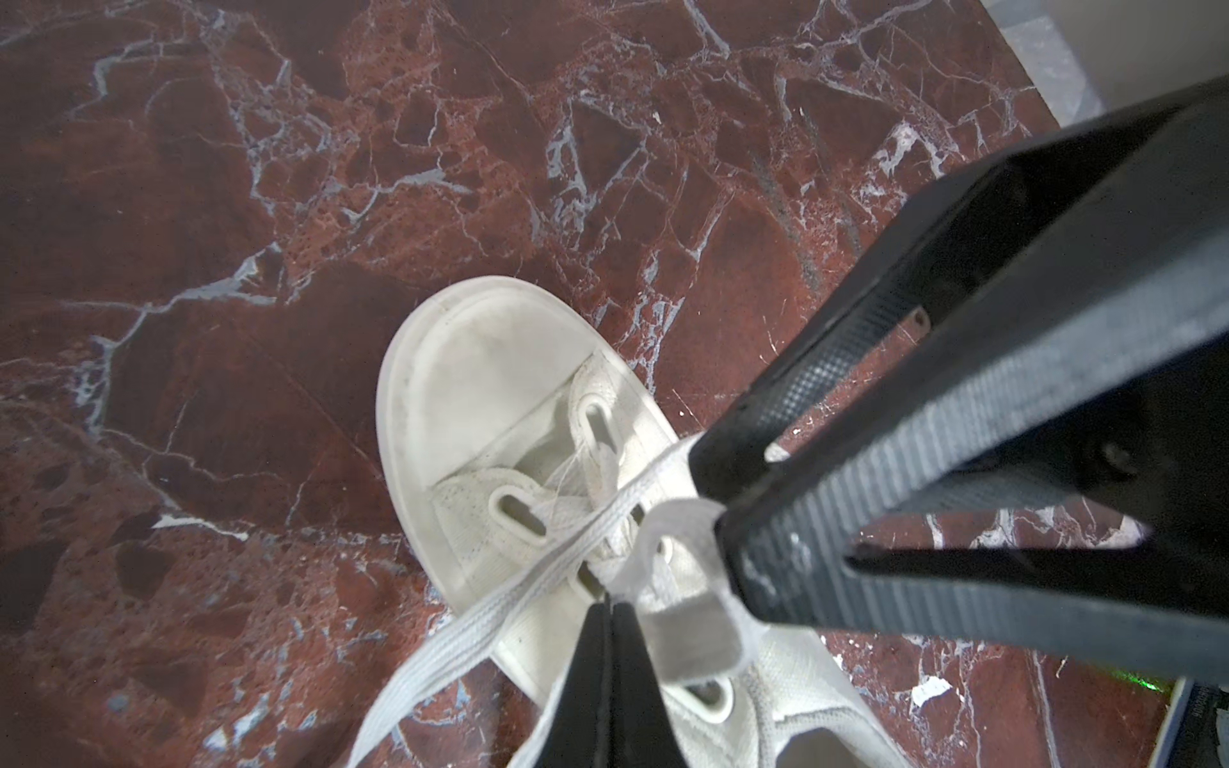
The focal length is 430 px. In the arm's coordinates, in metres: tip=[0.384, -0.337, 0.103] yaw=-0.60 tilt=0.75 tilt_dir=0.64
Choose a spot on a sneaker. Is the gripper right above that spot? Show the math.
Sneaker: at (531, 449)
Where the gripper would land: (572, 595)
Gap right in the image ≈ -0.013 m
Gap up in the image ≈ 0.040 m
Image right, in the arm's axes = (cos(yaw), sin(yaw)) = (cos(-0.60), sin(-0.60)) = (0.825, -0.565)
Image up, in the arm's axes = (-sin(yaw), cos(yaw)) = (0.565, 0.825)
Move = gap right · image right + gap up · image up = -0.013 · (0.825, -0.565) + 0.040 · (0.565, 0.825) = (0.012, 0.040) m
New position = tip + move = (0.384, -0.337) + (0.012, 0.040) = (0.396, -0.297) m
Length of the move = √(0.012² + 0.040²) = 0.042 m
Lined up (within 0.02 m)? 0.042 ≥ 0.02, so no
